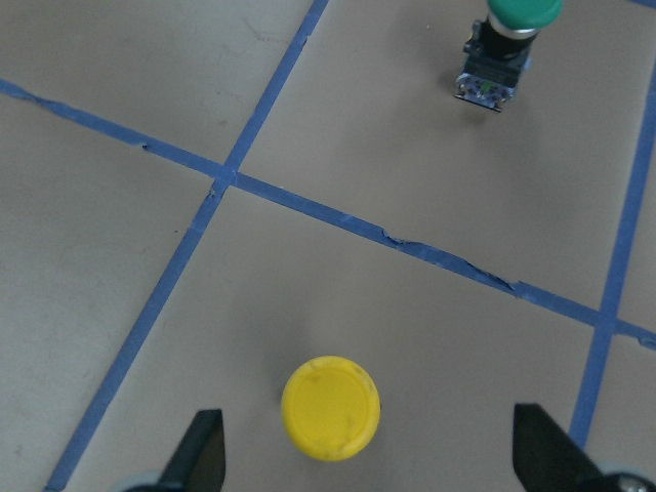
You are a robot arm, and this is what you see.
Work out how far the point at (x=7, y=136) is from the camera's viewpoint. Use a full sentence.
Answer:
In this image, the depth of the point at (x=7, y=136) is roughly 31.4 centimeters.
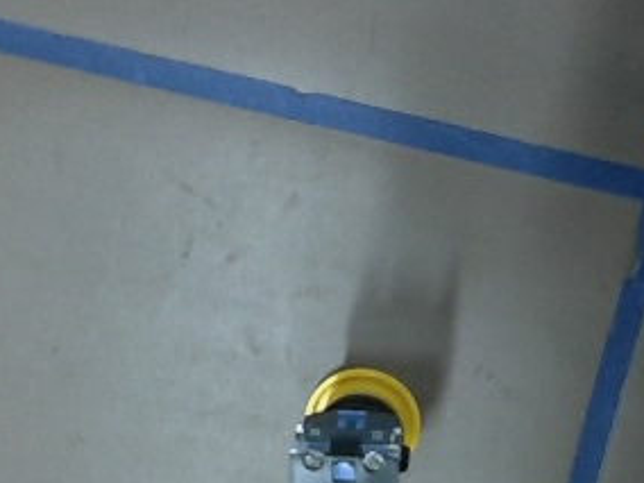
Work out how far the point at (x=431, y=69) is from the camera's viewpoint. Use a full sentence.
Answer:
In this image, the depth of the point at (x=431, y=69) is roughly 33.8 centimeters.
